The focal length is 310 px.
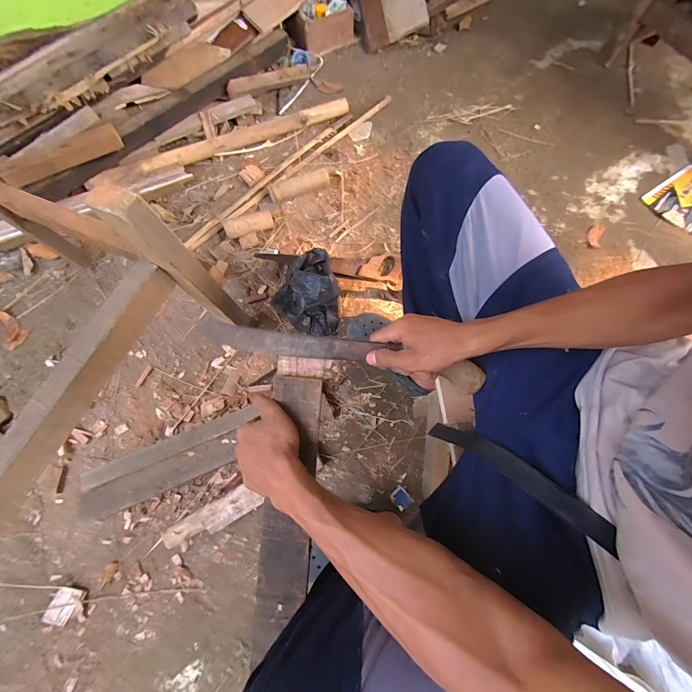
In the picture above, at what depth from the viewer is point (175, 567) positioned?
66.2 centimetres

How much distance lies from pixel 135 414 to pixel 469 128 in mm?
1327

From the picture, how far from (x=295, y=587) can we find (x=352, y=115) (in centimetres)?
128.6

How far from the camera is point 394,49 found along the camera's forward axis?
1.191 metres

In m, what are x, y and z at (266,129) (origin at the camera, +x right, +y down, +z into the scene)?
(-0.248, -0.679, 0.984)

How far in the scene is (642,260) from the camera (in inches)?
37.39

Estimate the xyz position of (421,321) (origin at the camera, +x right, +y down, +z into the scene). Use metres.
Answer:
(0.089, -0.028, 0.370)

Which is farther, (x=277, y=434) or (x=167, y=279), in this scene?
(x=167, y=279)

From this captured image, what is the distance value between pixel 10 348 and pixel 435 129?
1.409 meters

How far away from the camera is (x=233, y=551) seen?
67.0 cm

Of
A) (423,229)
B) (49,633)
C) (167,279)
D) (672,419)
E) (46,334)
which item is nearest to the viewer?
(672,419)

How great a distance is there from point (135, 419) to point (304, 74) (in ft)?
3.868

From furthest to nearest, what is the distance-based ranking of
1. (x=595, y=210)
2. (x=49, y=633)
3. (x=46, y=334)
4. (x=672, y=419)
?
(x=595, y=210), (x=46, y=334), (x=49, y=633), (x=672, y=419)

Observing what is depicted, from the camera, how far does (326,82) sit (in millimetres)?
1094

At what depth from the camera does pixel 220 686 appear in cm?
60.0

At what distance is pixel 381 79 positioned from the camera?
3.654 feet

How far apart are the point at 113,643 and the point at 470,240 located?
975 millimetres

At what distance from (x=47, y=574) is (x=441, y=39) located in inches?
79.60

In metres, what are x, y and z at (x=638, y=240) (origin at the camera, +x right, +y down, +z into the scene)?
(0.903, -0.326, 0.969)

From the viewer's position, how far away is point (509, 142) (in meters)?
1.073

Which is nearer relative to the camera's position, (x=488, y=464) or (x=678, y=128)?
(x=488, y=464)

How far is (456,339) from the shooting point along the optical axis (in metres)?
0.355

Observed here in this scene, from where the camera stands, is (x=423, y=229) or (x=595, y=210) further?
(x=595, y=210)
